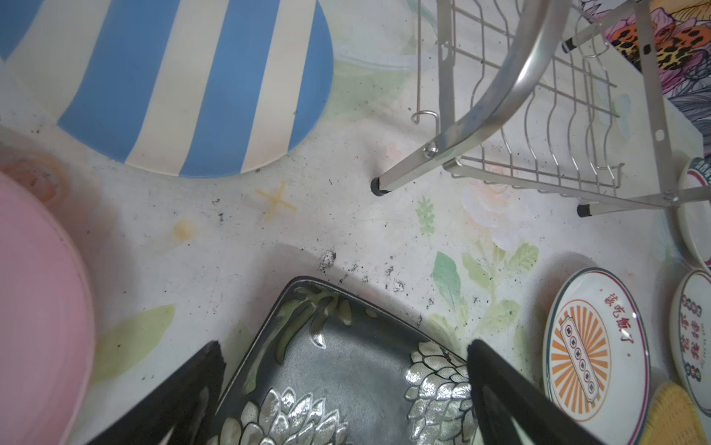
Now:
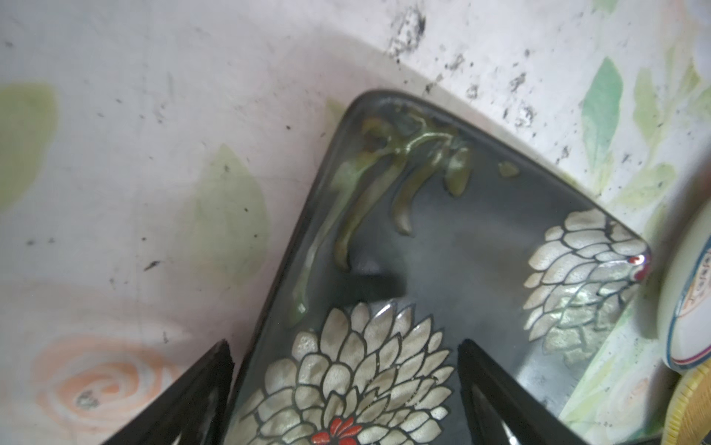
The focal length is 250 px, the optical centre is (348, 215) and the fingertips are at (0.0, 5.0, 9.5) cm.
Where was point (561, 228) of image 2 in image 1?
[419, 353]
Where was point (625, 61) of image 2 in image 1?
[451, 251]
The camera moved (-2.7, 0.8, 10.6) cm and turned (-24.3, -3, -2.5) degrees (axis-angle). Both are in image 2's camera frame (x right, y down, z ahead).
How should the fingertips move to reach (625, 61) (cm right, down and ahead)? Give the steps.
Same point in image 1: (451, 251)
Lens distortion: small
Corrected for the turn = (451, 251) rotated by (24.3, 3, 2.5) degrees = (470, 148)
Parallax in x = 470 - 625 = -155 px
Pixels from centre = 470 - 348 = 122 px
Depth = (focal length * move right - pixels from centre * move ahead) / parallax = (250 * (-2.7) - 122 * 10.6) / (-155) = (-675 - 1293.2) / (-155) = -1968.2 / (-155) = 12.7 cm
Right of the camera ~ 14.1 cm
Down from the camera ~ -7.4 cm
Offset = (right, down, depth) - fingertips = (14.1, -7.4, 12.7) - (0.0, 5.0, 9.5) = (14.1, -12.4, 3.2) cm
Would the fingertips close on that exact spot? no
